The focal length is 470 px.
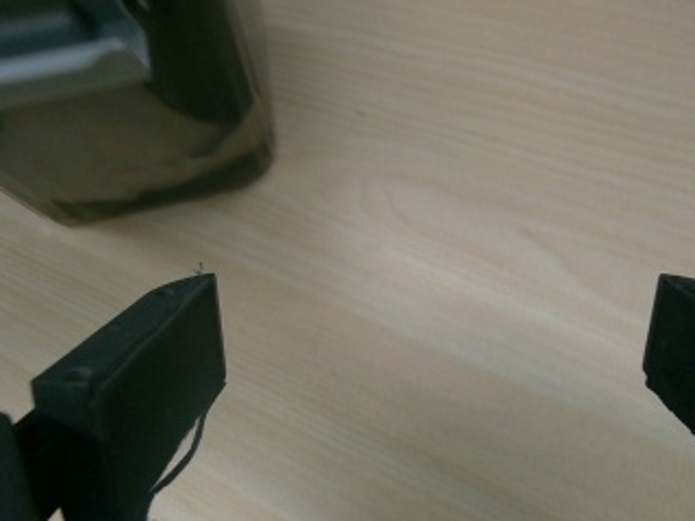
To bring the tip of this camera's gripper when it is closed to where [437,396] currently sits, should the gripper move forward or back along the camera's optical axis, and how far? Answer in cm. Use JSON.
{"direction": "forward", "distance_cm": 7.3}

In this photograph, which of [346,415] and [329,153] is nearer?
[346,415]

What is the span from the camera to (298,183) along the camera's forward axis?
0.819 ft

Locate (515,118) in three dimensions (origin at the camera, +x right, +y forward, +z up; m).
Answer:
(0.093, 0.252, 0.078)

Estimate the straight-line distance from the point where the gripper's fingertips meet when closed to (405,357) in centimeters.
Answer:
8.9

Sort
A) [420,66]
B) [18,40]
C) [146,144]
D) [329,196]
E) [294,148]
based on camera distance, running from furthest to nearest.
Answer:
1. [420,66]
2. [294,148]
3. [329,196]
4. [146,144]
5. [18,40]

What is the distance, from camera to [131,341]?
0.227 ft

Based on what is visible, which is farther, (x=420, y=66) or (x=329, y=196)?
(x=420, y=66)

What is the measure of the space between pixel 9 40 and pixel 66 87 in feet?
0.056

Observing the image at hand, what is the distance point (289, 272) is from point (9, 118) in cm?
11.8

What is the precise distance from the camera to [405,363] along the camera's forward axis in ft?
0.633

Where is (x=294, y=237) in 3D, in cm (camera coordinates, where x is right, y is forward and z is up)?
(-2.5, 23.2, 1.1)

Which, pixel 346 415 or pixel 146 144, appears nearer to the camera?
pixel 346 415

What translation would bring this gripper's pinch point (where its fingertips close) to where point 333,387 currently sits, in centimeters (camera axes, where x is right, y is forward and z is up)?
(-2.5, 8.2, -4.3)

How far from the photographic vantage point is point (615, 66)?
10.25 inches

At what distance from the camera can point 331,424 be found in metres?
0.185

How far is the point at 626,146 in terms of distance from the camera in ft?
0.760

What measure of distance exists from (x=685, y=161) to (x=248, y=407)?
0.238 m

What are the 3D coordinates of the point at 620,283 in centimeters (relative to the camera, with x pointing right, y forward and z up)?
(11.9, 19.4, -1.0)

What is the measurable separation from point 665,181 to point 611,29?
124 mm

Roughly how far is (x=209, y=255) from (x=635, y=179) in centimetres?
21.2

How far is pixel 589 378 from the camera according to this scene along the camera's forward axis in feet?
0.585

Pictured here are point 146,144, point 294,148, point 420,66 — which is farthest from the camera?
point 420,66

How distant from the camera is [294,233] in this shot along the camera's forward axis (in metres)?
0.234

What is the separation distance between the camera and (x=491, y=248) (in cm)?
21.2

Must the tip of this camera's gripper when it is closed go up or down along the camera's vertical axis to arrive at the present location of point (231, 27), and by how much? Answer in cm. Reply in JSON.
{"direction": "up", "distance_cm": 9.7}

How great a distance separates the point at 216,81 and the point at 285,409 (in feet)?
0.439
